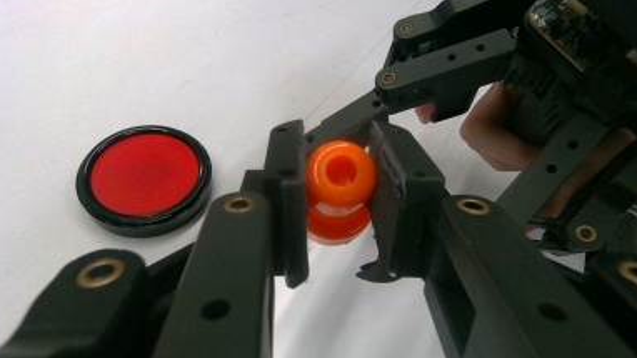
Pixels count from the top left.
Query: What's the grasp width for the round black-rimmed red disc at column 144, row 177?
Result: About 2.6 inches
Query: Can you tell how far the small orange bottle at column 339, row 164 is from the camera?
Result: About 4.2 inches
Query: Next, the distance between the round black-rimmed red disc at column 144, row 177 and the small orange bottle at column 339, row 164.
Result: About 5.2 inches
